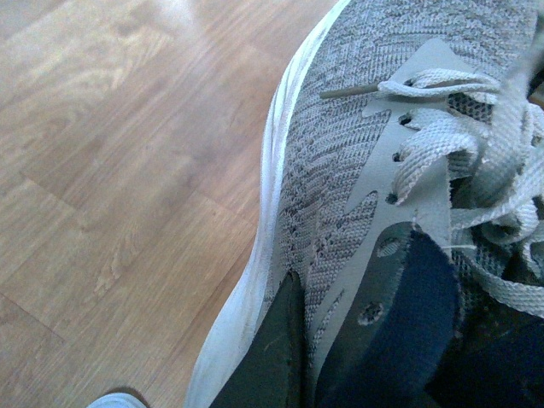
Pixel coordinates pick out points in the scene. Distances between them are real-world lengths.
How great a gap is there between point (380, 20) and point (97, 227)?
508mm

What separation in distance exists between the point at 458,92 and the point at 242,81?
602 millimetres

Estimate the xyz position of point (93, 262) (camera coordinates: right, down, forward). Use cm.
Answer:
(-26.3, 8.6, 49.8)

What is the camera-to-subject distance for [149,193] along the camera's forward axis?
54.6 centimetres

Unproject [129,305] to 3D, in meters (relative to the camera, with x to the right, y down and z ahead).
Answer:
(-0.202, 0.143, 0.477)

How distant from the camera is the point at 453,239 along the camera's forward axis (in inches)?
3.15

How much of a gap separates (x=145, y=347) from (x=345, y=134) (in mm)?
454

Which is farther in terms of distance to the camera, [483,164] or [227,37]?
[227,37]

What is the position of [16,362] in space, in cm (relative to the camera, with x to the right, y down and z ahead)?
(-33.4, 20.7, 43.9)

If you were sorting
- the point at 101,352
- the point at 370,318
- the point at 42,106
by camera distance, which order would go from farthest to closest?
the point at 42,106 → the point at 101,352 → the point at 370,318

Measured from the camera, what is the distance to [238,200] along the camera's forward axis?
0.550m

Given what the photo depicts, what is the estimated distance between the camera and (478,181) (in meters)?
0.080

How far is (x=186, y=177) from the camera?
0.561m

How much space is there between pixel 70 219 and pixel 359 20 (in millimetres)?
528

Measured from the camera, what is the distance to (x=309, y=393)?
0.216ft

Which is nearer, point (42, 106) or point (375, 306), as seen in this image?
point (375, 306)

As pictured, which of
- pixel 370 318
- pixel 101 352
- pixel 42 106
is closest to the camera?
pixel 370 318

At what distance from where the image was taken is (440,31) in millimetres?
122

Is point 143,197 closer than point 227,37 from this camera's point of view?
Yes

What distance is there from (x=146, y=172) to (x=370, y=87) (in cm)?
50.7

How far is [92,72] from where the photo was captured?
64.0 centimetres

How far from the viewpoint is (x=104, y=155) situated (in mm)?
568

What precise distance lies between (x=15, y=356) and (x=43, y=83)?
0.465 m
